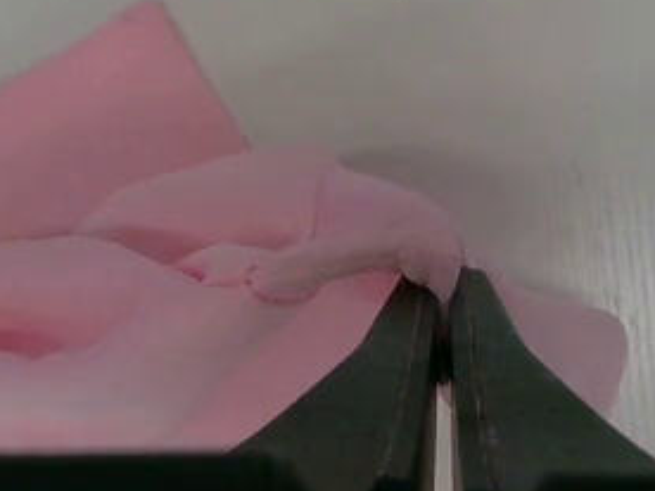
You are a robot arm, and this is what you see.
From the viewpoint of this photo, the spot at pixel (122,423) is 329 millimetres away.
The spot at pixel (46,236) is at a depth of 372 millimetres.
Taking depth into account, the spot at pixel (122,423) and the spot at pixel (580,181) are 182 millimetres apart.
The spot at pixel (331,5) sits 355 millimetres from the camera.
